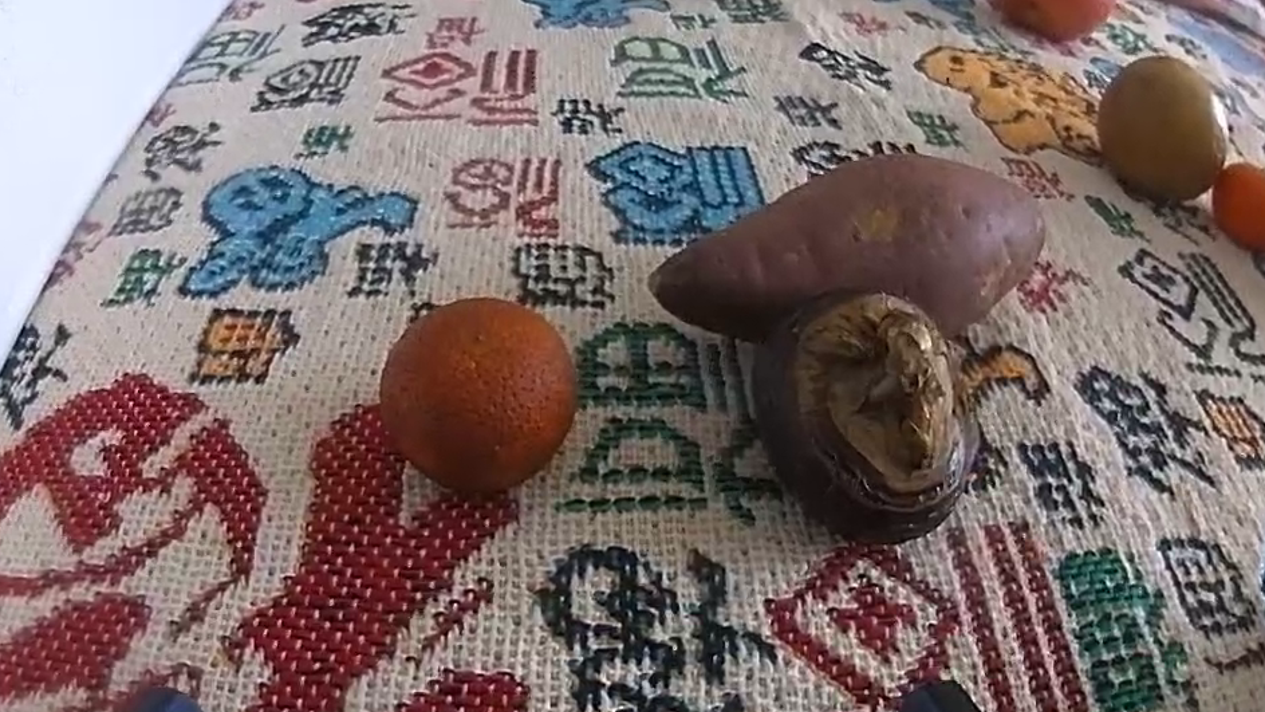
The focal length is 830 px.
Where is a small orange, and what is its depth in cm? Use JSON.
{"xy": [475, 381], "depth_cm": 12.4}
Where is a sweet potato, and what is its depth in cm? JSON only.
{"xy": [944, 236], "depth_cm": 13.4}
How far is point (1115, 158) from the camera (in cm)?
21.1
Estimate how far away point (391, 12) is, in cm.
29.6
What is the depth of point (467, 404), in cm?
12.4
